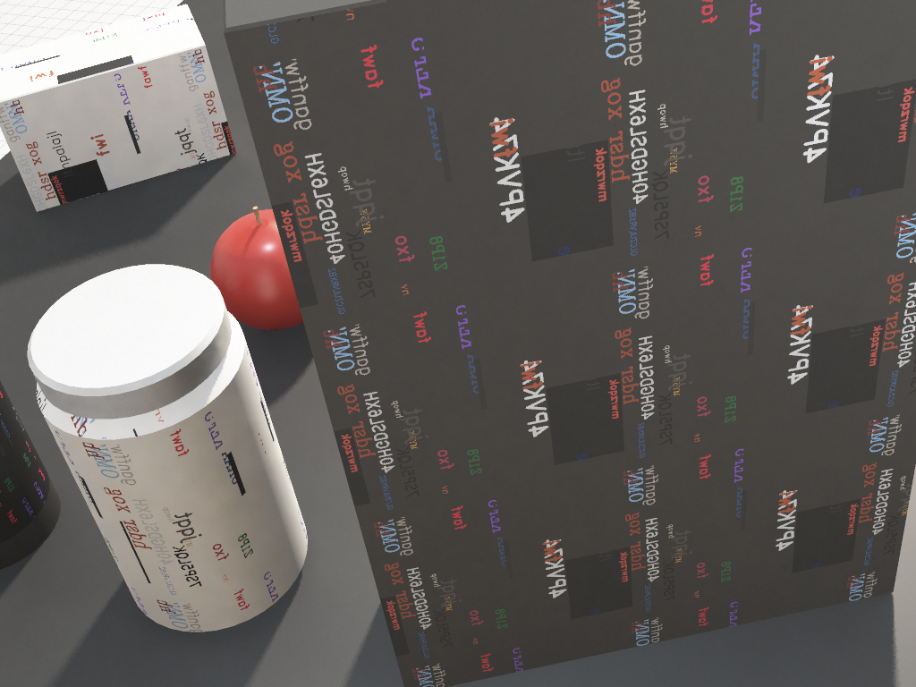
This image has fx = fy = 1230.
What's the distance to point x=241, y=465 from the camera position?
(a) 1003 millimetres (b) 97 millimetres (c) 460 millimetres (d) 211 millimetres
Answer: c
The box at x=112, y=107: more than 1500 millimetres from the lens or not?
(a) No (b) Yes
Answer: a
Estimate the camera's range to the jar at x=171, y=444.
(a) 216 millimetres (b) 433 millimetres (c) 1736 millimetres (d) 867 millimetres
Answer: b
Which has the lower depth value, point x=852, y=439 or point x=528, y=33?
(a) point x=852, y=439 (b) point x=528, y=33
Answer: b
Quick check: how far is the box at x=112, y=107 from the jar at x=171, y=444?
(a) 1679 millimetres (b) 788 millimetres (c) 370 millimetres
Answer: c
Which object lies further away from the lens, point x=206, y=241 or point x=396, y=271?
(a) point x=396, y=271 (b) point x=206, y=241
Answer: b
